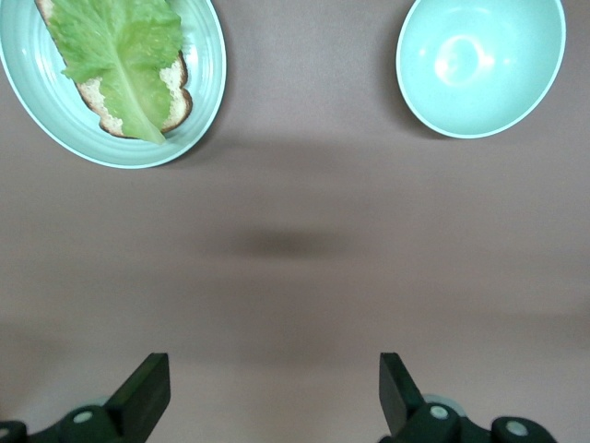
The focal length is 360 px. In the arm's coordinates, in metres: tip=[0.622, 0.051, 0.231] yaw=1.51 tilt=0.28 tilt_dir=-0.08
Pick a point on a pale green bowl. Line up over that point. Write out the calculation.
Pale green bowl: pixel (477, 62)
Spot straight below the gripper: (289, 204)
Gap right in the picture ≈ 0.180 m
Gap up in the picture ≈ 0.138 m
Picture right, in the arm's axes = (cos(yaw), sin(yaw)) = (cos(1.51), sin(1.51)) = (0.061, 0.998)
Picture up, in the arm's axes = (-sin(yaw), cos(yaw)) = (-0.998, 0.061)
Move = gap right * picture right + gap up * picture up = 0.180 * (0.061, 0.998) + 0.138 * (-0.998, 0.061) = (-0.127, 0.188) m
Target = tip + move = (0.622, 0.051) + (-0.127, 0.188) = (0.495, 0.239) m
Length of the move = sqrt((-0.127)^2 + 0.188^2) = 0.227 m
Lined up to begin with (within 0.02 m)? 0.227 >= 0.02, so no
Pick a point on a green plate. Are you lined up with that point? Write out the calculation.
Green plate: pixel (31, 59)
Spot straight below the gripper: (289, 204)
Gap right in the picture ≈ -0.233 m
Gap up in the picture ≈ 0.147 m
Picture right, in the arm's axes = (cos(yaw), sin(yaw)) = (cos(1.51), sin(1.51)) = (0.061, 0.998)
Picture up, in the arm's axes = (-sin(yaw), cos(yaw)) = (-0.998, 0.061)
Move = gap right * picture right + gap up * picture up = -0.233 * (0.061, 0.998) + 0.147 * (-0.998, 0.061) = (-0.161, -0.224) m
Target = tip + move = (0.622, 0.051) + (-0.161, -0.224) = (0.461, -0.173) m
Length of the move = sqrt((-0.161)^2 + (-0.224)^2) = 0.276 m
Lined up (within 0.02 m)? 0.276 >= 0.02, so no
